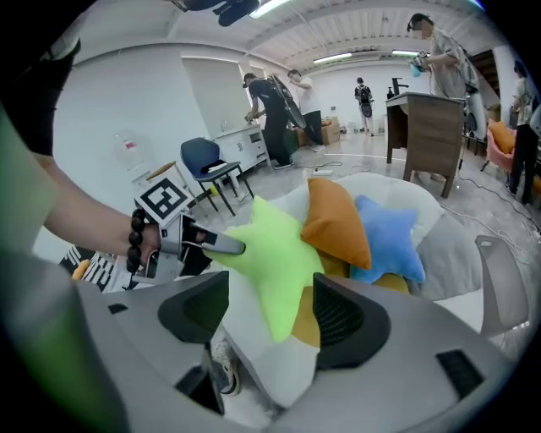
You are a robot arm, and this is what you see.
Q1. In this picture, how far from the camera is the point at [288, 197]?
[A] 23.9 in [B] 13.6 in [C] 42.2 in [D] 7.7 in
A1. [A] 23.9 in

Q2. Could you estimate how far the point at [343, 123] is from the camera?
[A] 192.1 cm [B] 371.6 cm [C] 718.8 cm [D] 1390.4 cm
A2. [B] 371.6 cm

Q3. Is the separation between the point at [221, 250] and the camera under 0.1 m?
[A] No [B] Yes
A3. [A] No

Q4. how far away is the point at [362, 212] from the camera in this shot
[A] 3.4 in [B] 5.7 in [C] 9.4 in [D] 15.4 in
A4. [D] 15.4 in

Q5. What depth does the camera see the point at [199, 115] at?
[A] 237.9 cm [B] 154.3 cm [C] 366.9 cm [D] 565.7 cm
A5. [B] 154.3 cm

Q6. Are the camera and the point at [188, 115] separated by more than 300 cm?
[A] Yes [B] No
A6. [B] No

